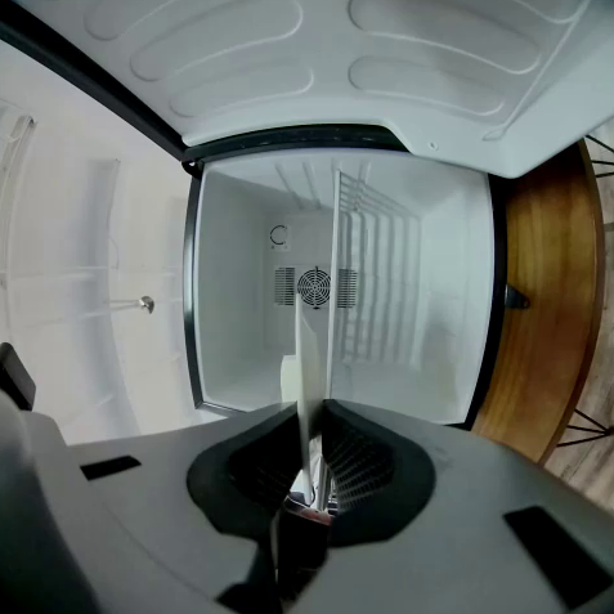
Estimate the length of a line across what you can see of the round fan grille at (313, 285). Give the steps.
Real span ≈ 8.5 cm
Endpoints: (313, 269), (313, 305)
Span in the image = 305 - 269 = 36 px
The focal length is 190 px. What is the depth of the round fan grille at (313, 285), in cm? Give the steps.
Distance = focal length × real span / span in the image = 190 × 8.5 / 36 = 44.9 cm
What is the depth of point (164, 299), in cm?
314.2
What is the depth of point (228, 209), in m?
0.33
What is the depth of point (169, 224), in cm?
308.1
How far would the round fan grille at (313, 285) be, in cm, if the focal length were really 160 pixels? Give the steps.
Distance = focal length × real span / span in the image = 160 × 8.5 / 36 = 37.8 cm
